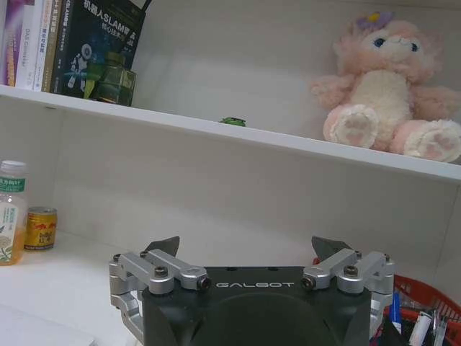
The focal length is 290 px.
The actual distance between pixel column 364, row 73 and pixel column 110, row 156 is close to 0.617 metres.
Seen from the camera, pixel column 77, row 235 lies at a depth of 0.774 metres.
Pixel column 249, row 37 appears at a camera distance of 0.650 metres.
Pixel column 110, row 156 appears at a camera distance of 0.742 metres.
